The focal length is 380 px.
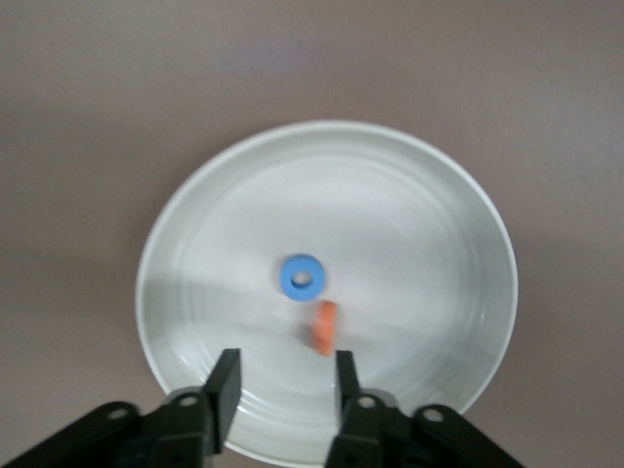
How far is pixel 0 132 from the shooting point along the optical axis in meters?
0.191

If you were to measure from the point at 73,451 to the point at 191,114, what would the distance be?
0.152 metres

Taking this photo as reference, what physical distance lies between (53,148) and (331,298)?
0.168 m

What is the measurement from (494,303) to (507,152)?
0.272 feet

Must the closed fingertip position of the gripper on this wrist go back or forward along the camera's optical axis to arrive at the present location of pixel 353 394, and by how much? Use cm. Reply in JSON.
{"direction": "back", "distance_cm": 4.1}

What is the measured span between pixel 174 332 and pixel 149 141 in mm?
104

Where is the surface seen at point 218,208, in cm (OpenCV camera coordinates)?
(-4.9, -1.4, 19.4)

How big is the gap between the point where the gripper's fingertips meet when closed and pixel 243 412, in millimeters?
86

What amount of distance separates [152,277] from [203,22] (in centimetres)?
12.8

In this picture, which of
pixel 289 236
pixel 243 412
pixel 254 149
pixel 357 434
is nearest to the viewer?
pixel 357 434

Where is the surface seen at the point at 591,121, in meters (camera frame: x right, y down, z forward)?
(0.148, -0.061, 0.200)

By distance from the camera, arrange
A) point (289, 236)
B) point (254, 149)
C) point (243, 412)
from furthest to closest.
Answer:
point (243, 412) → point (289, 236) → point (254, 149)

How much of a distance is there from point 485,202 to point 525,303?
0.287ft

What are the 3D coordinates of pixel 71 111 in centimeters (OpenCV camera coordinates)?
(-12.3, -6.3, 19.0)

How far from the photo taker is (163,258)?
0.625 feet

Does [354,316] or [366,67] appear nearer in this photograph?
[366,67]

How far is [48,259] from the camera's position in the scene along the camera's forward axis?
21.0 centimetres

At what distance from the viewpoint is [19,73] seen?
0.184m

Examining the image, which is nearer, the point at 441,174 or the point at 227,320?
the point at 441,174

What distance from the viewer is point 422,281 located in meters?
0.217

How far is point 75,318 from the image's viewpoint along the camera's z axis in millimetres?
220

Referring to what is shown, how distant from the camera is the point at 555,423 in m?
0.252

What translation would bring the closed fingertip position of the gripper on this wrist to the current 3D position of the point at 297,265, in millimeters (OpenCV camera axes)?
(2, -43, 45)

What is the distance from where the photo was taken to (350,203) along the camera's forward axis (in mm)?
203

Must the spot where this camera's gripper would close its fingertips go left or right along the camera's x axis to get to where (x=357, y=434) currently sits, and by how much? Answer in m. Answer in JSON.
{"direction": "right", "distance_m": 0.022}

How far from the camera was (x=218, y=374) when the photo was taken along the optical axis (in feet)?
0.444

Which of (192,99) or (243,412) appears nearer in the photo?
(192,99)
